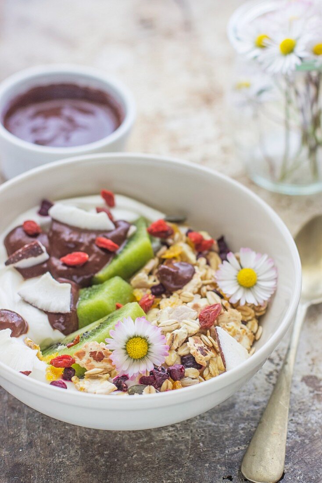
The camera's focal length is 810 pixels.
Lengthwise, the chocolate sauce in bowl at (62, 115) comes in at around 62 millimetres.
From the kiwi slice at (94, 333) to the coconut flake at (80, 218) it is 58 millimetres.
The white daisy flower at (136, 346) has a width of 23 millimetres.
